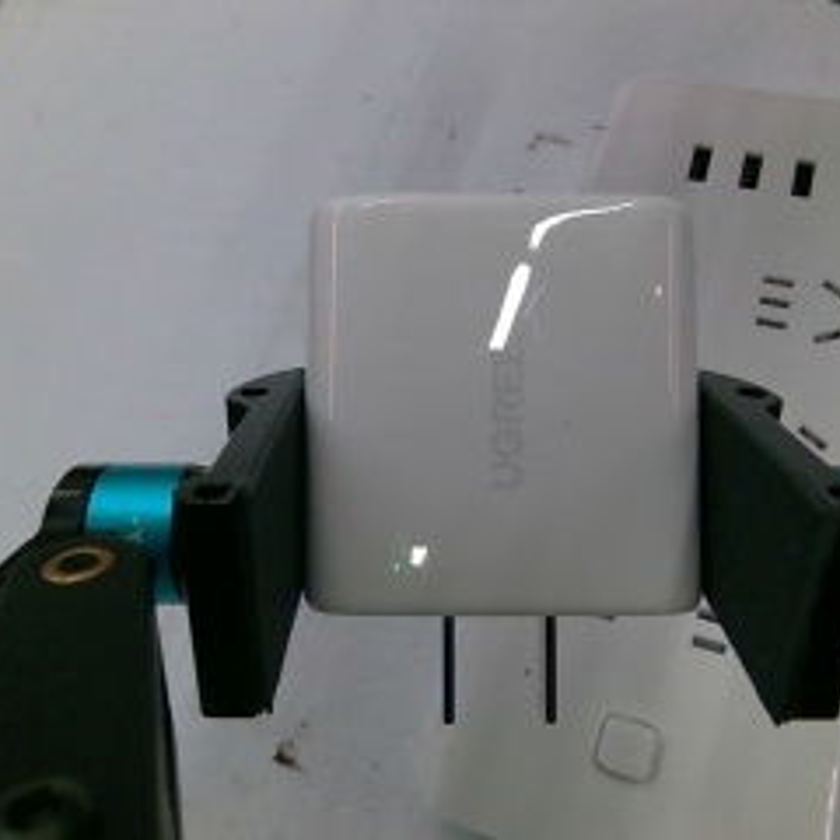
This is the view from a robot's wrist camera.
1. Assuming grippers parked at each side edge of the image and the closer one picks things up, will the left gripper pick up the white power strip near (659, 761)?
no
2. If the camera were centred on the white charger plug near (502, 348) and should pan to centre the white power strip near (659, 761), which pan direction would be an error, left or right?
left
